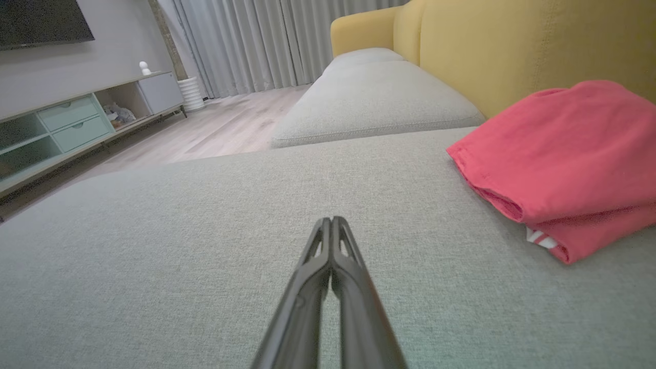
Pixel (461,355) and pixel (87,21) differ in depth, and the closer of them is pixel (461,355).
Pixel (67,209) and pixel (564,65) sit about 89 cm from each other.
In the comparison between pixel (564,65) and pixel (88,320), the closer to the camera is pixel (88,320).
